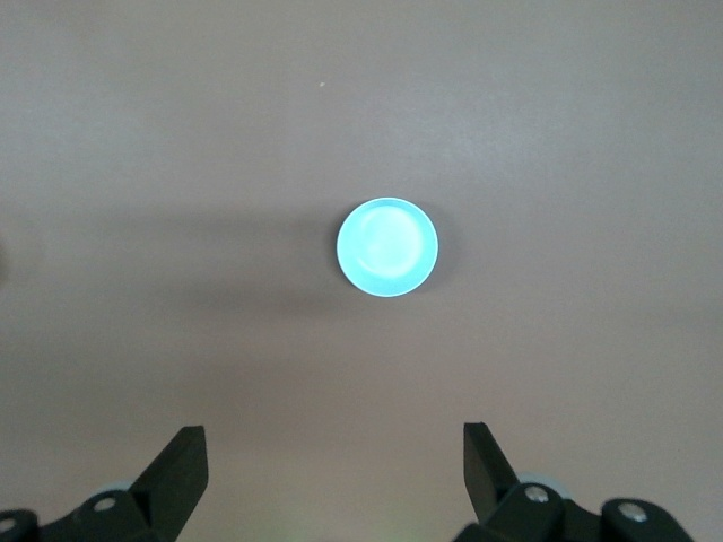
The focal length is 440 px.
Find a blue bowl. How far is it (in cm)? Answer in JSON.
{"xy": [388, 245], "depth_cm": 56.0}
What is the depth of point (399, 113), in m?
0.527
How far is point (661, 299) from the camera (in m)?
0.562
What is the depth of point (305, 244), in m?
0.568
